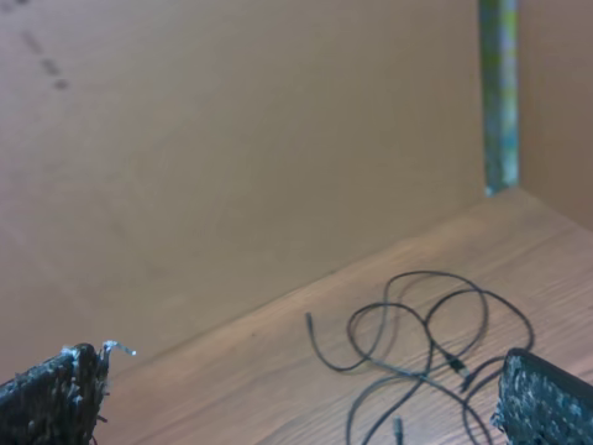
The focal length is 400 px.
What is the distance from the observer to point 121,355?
0.80 meters

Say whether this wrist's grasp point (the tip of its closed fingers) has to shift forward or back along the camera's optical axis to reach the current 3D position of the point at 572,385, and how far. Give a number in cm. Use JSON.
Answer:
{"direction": "back", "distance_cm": 2.2}

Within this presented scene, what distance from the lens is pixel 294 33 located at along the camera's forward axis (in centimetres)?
58.5

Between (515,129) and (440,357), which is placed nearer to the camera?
(440,357)

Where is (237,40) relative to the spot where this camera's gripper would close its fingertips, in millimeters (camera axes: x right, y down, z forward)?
(-86, -294, 476)

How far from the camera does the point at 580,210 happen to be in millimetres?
698

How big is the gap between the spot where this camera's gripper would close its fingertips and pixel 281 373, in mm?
638

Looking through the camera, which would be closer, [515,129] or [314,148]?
[314,148]

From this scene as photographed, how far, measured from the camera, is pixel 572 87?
1.997 ft

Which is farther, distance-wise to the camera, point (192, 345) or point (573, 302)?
point (192, 345)

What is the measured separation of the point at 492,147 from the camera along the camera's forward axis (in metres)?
0.80

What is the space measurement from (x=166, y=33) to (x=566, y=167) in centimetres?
68.5

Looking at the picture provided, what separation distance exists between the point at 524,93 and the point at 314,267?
0.51 meters

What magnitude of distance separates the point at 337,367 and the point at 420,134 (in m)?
0.44

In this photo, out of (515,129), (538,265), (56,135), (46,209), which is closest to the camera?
(56,135)

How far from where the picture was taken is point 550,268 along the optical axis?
0.66 metres

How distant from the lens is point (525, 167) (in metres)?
0.79

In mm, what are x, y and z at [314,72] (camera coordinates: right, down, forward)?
(28, -233, 621)

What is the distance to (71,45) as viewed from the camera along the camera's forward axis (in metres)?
0.52

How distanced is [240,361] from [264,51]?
53.4 centimetres

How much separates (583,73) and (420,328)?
0.46 m

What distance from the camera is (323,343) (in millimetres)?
710

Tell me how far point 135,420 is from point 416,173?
0.69 m

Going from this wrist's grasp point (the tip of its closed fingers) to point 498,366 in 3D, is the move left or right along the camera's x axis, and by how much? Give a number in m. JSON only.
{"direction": "right", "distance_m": 0.291}

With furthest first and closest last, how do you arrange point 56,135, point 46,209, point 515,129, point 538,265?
point 515,129 > point 538,265 > point 46,209 > point 56,135

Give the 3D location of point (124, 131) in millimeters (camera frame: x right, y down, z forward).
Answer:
(-253, -134, 595)

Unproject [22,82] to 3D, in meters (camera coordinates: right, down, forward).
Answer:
(-0.360, -0.185, 0.532)
